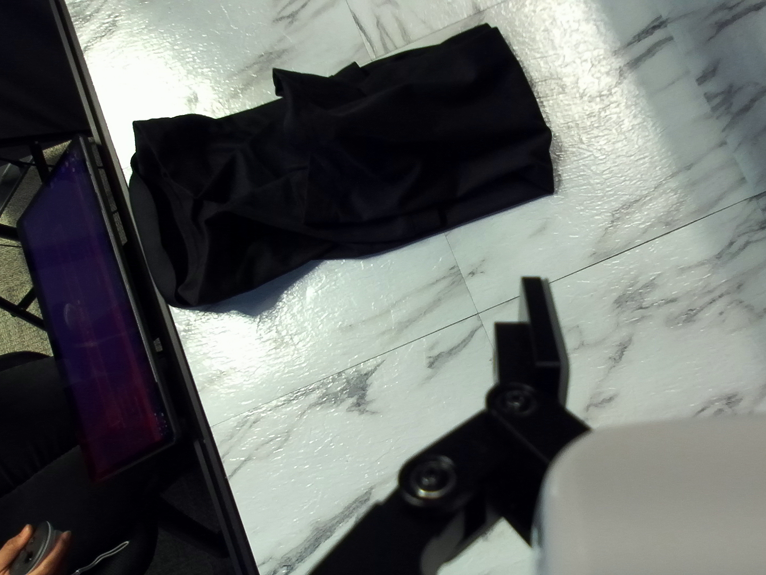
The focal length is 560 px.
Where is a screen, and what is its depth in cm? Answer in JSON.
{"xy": [96, 320], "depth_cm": 61.6}
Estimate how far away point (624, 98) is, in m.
0.593
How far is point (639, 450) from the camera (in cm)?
7.5
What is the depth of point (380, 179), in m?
0.574
